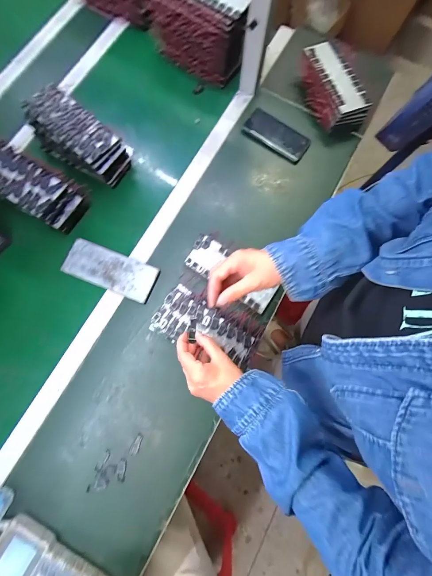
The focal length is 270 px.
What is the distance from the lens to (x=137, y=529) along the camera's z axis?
0.496 meters

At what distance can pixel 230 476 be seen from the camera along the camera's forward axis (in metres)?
1.161

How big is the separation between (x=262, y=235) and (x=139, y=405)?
1.679 ft

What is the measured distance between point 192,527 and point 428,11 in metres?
2.672

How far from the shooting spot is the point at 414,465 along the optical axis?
174mm

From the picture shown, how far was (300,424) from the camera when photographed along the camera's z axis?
34.8cm

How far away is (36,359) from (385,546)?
705mm

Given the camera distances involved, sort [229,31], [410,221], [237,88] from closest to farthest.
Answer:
[410,221]
[229,31]
[237,88]

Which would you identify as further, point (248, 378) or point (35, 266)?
point (35, 266)

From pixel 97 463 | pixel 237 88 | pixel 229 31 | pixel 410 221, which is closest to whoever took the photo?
pixel 410 221

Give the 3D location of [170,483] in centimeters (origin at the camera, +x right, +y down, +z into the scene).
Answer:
(-8.6, 37.1, 51.6)

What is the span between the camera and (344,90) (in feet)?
2.079

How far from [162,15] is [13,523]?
1069 millimetres

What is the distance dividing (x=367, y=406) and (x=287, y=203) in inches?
22.80

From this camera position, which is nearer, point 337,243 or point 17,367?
point 337,243

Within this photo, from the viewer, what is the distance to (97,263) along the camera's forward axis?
591 mm

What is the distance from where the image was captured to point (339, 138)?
678 mm

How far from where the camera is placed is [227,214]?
704 mm

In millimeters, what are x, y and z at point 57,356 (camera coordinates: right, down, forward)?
(-389, 169, 666)

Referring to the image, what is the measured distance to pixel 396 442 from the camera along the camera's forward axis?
189 millimetres

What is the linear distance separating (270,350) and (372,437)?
1.050 m

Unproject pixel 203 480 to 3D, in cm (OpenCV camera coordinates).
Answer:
(-5.0, 79.0, 111.7)

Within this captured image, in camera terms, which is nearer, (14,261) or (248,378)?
(248,378)
